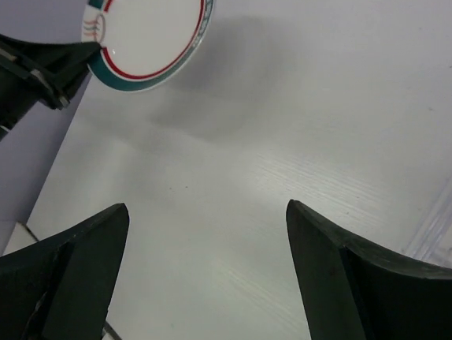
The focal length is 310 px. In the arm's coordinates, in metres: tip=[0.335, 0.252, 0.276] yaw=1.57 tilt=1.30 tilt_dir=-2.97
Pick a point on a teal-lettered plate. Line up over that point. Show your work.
Teal-lettered plate: pixel (149, 21)
Going straight down, the gripper lands at: (333, 252)
Gap right in the image ≈ -0.147 m
Gap up in the image ≈ 0.278 m
Image right, in the arm's axes = (cos(yaw), sin(yaw)) = (cos(1.57), sin(1.57)) = (0.001, 1.000)
Image up, in the arm's axes = (-sin(yaw), cos(yaw)) = (-1.000, 0.001)
Move = gap right * image right + gap up * image up = -0.147 * (0.001, 1.000) + 0.278 * (-1.000, 0.001) = (-0.278, -0.147) m
New position = tip + move = (0.335, 0.252) + (-0.278, -0.147) = (0.057, 0.105) m
Length of the move = sqrt((-0.278)^2 + (-0.147)^2) = 0.314 m
Lined up before moving (within 0.02 m)? 0.314 >= 0.02, so no
